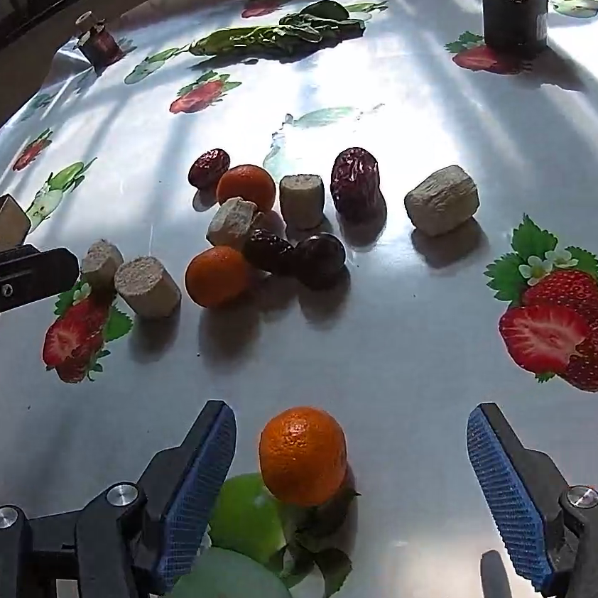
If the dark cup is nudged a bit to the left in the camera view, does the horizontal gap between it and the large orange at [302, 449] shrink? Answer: Yes.
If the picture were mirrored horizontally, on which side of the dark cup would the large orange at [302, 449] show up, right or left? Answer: Right.
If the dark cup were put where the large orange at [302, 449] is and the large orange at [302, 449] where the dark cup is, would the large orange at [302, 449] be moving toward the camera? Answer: No.
